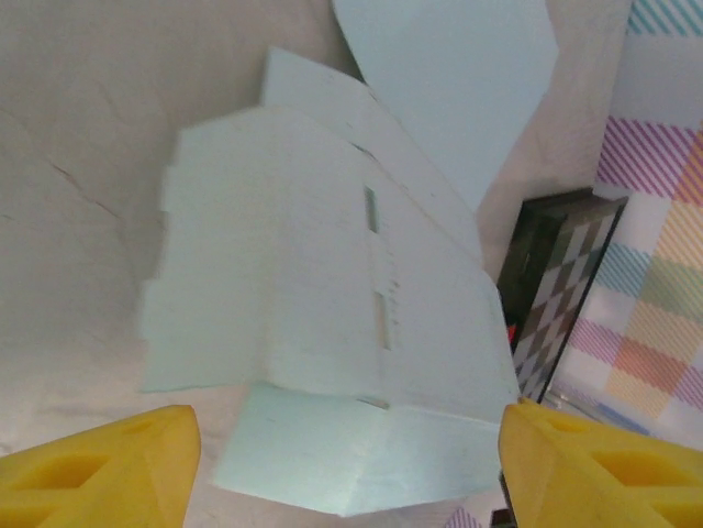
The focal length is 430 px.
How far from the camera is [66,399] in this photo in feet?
0.584

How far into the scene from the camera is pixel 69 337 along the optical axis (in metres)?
0.169

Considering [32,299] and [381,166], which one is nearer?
[32,299]

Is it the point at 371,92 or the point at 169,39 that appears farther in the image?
the point at 371,92

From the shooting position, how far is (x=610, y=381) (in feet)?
2.492

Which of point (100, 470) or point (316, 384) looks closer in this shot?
point (100, 470)

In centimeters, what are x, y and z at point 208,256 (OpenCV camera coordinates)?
(-4.2, -0.3, 13.2)

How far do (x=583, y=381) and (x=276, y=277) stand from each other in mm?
866

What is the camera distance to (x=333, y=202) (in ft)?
0.492

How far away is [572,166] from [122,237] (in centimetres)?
44.4

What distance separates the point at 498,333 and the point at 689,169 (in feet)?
1.221

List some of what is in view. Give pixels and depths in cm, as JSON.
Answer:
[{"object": "broad panel", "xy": [298, 276], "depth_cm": 12.6}]

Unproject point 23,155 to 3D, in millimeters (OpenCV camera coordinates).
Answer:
(-102, -35, 136)

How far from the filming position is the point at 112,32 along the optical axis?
0.138m

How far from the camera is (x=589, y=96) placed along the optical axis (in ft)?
1.350

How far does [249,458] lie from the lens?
0.395ft

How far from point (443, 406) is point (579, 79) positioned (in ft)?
1.152

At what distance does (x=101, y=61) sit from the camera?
140 mm
